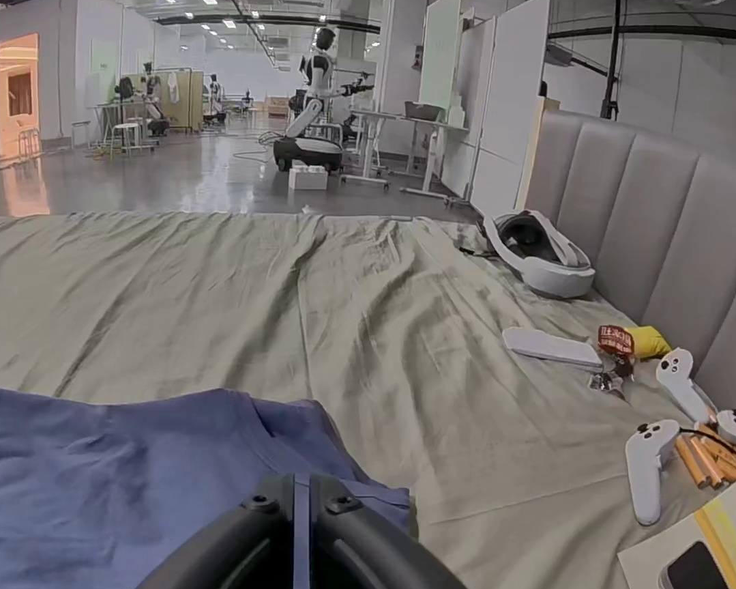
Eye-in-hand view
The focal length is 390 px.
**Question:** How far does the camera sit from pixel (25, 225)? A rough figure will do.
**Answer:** Estimated at 25 in.

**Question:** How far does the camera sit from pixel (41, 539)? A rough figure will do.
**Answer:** Estimated at 6 in.

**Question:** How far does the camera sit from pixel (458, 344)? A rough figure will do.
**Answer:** Estimated at 19 in.

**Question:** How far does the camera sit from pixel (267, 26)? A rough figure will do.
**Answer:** Estimated at 216 in.

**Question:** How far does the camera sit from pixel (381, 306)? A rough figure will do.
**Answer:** Estimated at 21 in.

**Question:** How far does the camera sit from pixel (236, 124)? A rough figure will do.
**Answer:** Estimated at 226 in.

